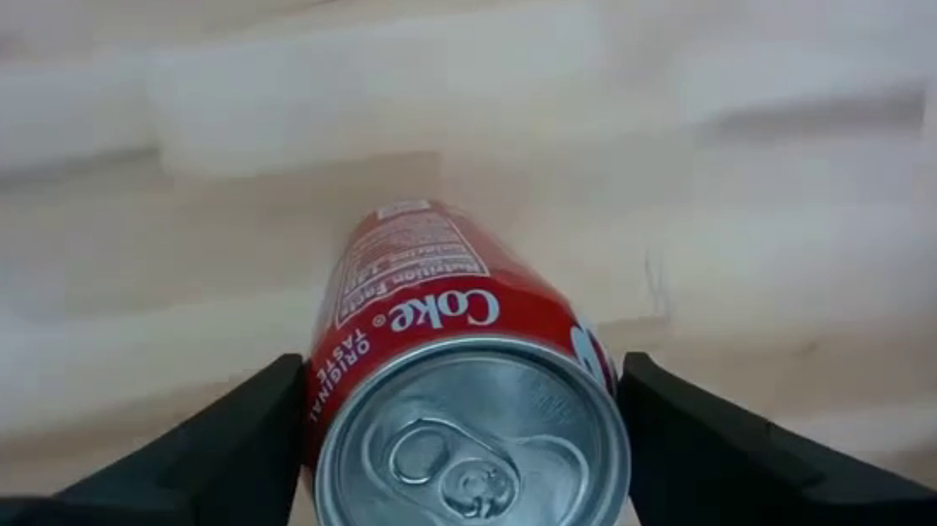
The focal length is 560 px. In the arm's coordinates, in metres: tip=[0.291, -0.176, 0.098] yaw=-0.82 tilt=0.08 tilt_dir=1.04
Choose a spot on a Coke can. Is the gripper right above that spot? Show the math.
Coke can: pixel (470, 412)
Where the gripper would land: (473, 385)
Offset right in the picture ≈ -0.002 m
Offset up in the picture ≈ 0.003 m
Picture right, in the arm's axes = (cos(yaw), sin(yaw)) = (cos(-0.82), sin(-0.82)) = (0.682, -0.731)
Picture up, in the arm's axes = (-sin(yaw), cos(yaw)) = (0.731, 0.682)
Move = offset right × picture right + offset up × picture up = -0.002 × (0.682, -0.731) + 0.003 × (0.731, 0.682) = (0.001, 0.004) m
Goal = tip + move = (0.291, -0.176) + (0.001, 0.004) = (0.292, -0.172) m
Length of the move = √(0.001² + 0.004²) = 0.004 m
Lined up (within 0.02 m)? 0.004 < 0.02, so yes
